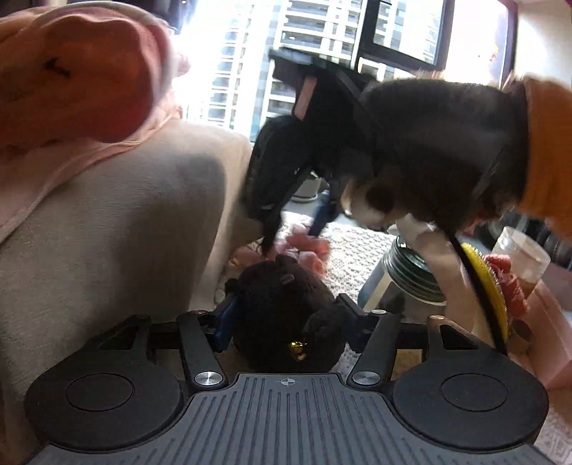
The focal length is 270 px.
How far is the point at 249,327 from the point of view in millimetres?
123

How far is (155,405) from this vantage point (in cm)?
4.7

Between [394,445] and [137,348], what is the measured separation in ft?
0.241

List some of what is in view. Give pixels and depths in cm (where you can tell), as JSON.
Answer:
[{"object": "plastic container", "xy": [518, 258]}, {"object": "pink blanket", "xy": [72, 82]}, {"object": "yellow brush", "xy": [490, 286]}, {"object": "dark brown plush toy", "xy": [282, 308], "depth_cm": 12.3}]

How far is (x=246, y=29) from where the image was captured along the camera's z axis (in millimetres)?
1679

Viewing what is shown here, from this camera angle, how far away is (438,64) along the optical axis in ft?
5.055

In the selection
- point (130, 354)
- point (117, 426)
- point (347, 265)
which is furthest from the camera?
point (347, 265)

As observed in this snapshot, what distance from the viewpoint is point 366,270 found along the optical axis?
0.328 metres

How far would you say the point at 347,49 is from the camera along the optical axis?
169.9 centimetres

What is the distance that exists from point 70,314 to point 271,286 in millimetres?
93

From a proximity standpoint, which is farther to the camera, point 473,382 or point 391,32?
point 391,32

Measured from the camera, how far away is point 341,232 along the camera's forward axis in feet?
1.332

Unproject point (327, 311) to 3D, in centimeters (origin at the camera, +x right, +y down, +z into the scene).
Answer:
(1.9, 3.5, 12.0)

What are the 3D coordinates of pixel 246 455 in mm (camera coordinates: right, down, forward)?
(-8, 41, 37)

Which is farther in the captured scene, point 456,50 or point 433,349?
point 456,50

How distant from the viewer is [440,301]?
20.7 centimetres

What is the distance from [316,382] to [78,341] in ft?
0.277

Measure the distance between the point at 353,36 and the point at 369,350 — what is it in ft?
7.537
